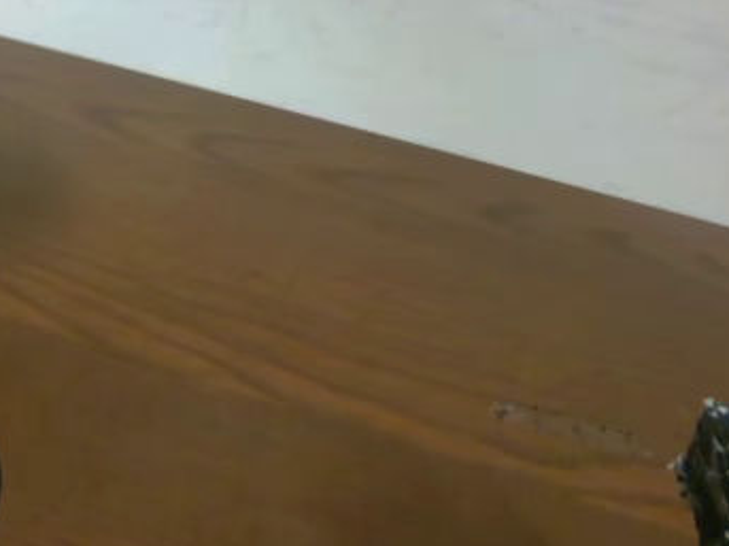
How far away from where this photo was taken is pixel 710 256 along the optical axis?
1.786 feet

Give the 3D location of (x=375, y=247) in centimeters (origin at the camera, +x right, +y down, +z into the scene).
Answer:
(0.6, -1.7, 46.0)

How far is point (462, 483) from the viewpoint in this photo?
1.036 ft

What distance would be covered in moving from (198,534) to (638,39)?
465 millimetres

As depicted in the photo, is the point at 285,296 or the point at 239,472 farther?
the point at 285,296

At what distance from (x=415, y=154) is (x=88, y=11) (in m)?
0.322

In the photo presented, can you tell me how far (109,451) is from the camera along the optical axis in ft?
0.952

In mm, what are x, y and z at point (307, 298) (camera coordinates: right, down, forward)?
(-34, 14, 403)

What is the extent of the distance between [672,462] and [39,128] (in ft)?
1.551

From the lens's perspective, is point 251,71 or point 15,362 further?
point 251,71

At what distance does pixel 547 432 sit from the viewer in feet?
1.159

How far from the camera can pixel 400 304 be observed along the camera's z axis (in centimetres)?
41.5

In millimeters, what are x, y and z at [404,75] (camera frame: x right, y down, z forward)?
(33, -165, 571)

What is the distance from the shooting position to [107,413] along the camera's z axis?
0.306 m

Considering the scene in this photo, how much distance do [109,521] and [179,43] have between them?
0.451 metres

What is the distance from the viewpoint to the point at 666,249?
0.536 meters

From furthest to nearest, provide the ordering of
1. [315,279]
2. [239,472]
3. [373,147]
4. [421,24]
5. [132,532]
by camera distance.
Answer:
1. [373,147]
2. [421,24]
3. [315,279]
4. [239,472]
5. [132,532]

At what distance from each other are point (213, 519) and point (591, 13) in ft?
1.467

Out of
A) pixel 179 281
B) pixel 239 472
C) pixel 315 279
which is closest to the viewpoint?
pixel 239 472

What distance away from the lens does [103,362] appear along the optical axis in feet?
1.084

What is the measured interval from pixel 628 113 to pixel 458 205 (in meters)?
0.158

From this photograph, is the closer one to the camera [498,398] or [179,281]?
[498,398]

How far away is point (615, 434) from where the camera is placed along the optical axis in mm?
362
